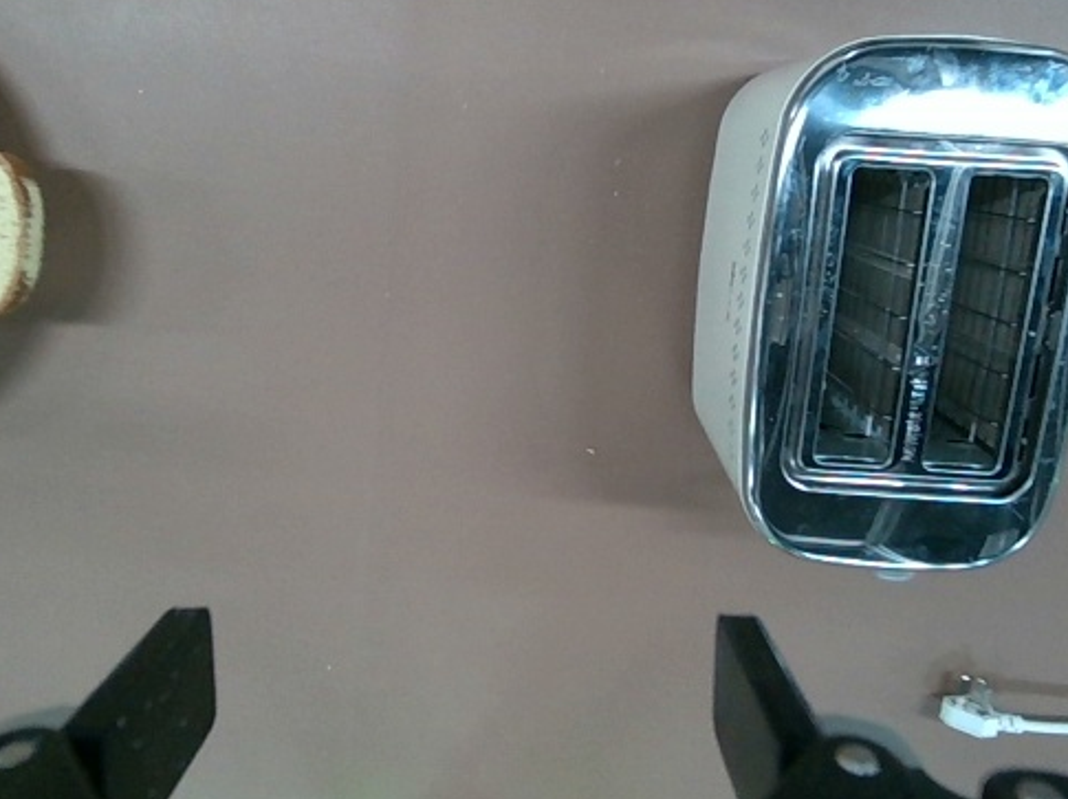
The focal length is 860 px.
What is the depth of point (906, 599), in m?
0.608
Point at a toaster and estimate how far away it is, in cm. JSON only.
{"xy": [919, 309], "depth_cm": 39.0}
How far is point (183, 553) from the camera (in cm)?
61.6
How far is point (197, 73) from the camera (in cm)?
54.8
